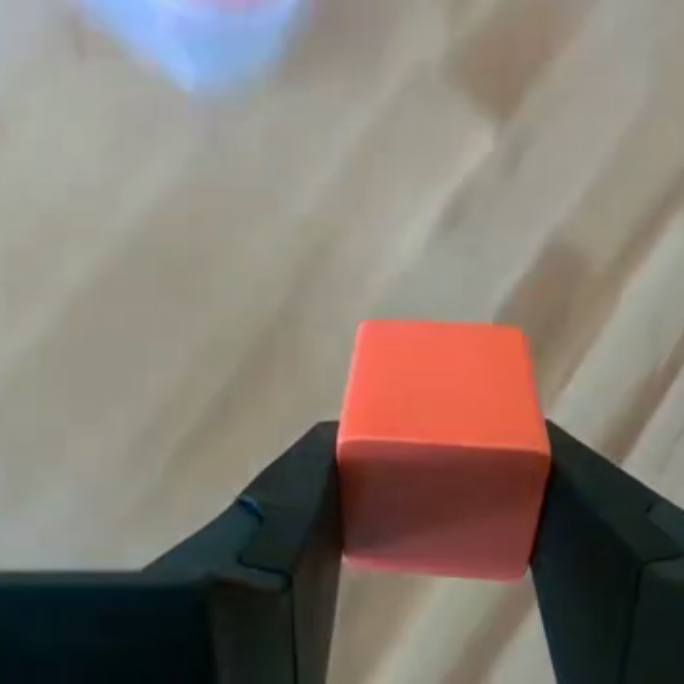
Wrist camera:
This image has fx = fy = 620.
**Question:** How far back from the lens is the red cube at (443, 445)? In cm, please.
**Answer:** Approx. 8.6 centimetres.

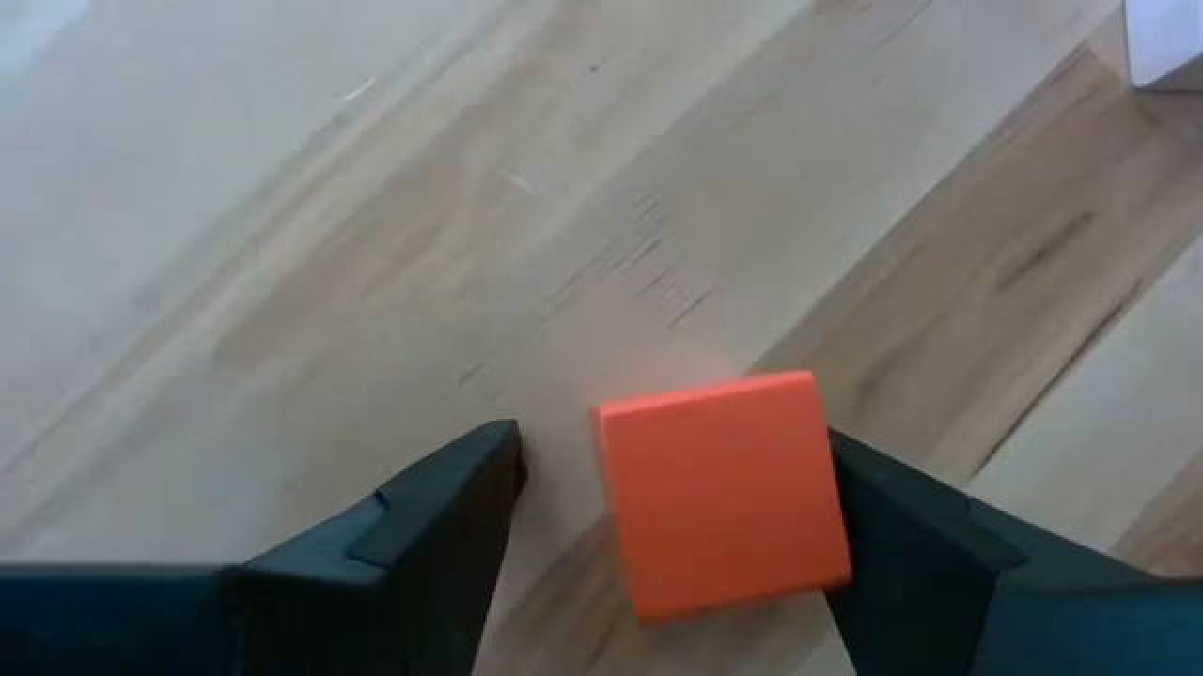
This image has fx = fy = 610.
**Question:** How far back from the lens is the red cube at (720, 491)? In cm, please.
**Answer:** Approx. 8.0 centimetres.

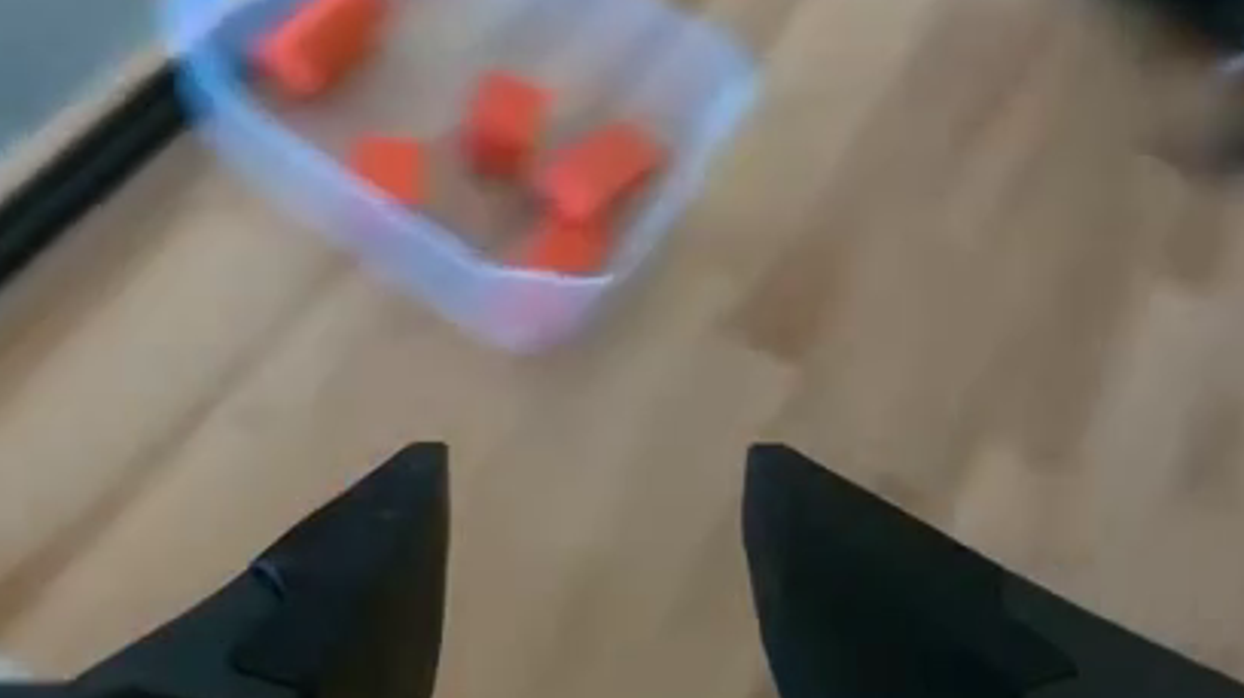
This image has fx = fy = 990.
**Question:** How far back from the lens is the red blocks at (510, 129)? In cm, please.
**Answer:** Approx. 41.6 centimetres.

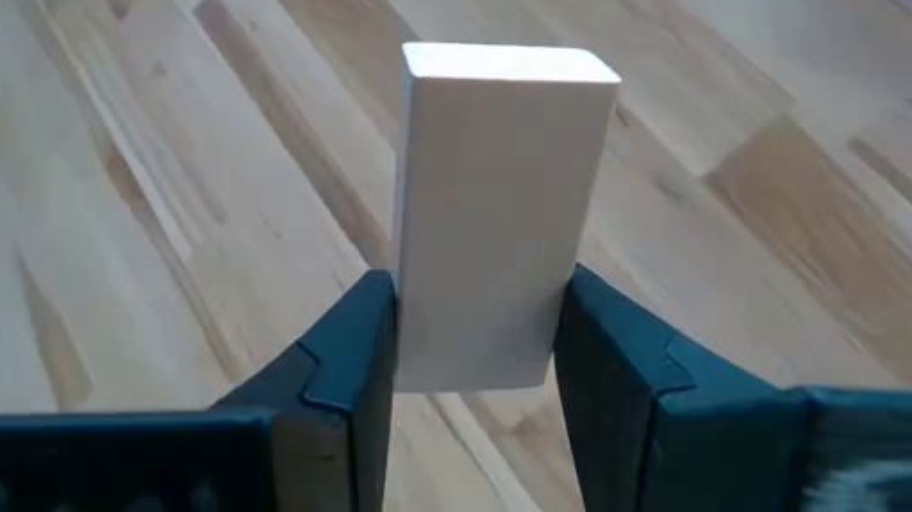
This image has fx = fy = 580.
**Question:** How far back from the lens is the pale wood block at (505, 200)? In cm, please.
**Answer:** Approx. 9.6 centimetres.

